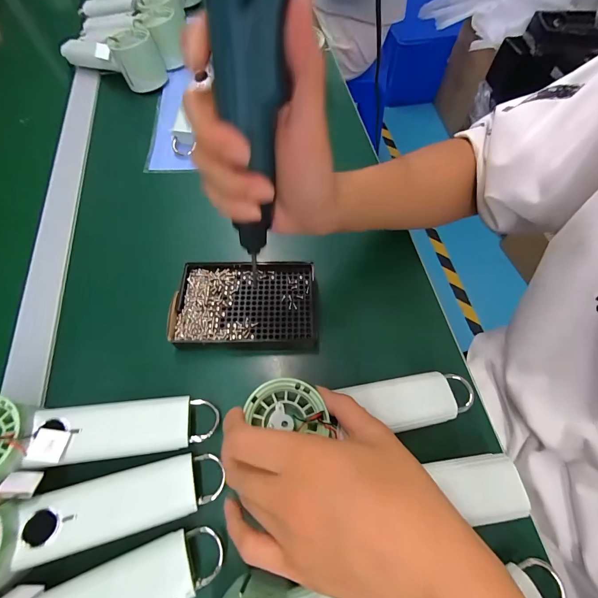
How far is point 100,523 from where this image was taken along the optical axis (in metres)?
0.22

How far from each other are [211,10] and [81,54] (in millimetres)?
522

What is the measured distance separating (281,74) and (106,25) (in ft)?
2.02

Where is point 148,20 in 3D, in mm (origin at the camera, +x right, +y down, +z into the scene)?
(-240, -446, 498)

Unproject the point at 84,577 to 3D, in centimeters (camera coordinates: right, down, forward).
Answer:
(-14.6, 19.0, 21.1)

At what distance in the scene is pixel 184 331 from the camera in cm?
29.9

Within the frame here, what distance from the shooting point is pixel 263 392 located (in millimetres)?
234

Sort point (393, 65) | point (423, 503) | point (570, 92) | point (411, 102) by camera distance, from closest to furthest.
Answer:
point (423, 503)
point (570, 92)
point (393, 65)
point (411, 102)

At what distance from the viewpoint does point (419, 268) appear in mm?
347

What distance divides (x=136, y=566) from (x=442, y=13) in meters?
1.82

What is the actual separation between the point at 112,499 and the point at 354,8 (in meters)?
1.07

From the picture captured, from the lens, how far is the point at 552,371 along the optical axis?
0.29 m

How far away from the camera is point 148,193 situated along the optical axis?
0.66m

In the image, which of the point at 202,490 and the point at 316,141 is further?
the point at 202,490

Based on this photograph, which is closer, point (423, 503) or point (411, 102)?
point (423, 503)

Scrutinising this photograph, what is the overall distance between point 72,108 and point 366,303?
593 millimetres

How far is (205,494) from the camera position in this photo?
0.24 metres

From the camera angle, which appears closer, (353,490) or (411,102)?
(353,490)

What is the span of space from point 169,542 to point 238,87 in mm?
302

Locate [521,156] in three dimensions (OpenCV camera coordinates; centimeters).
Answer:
(19.1, -12.2, 26.6)

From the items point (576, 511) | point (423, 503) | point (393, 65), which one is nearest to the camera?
point (423, 503)

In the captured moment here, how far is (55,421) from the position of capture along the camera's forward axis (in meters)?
0.24

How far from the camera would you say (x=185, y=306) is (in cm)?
31.1
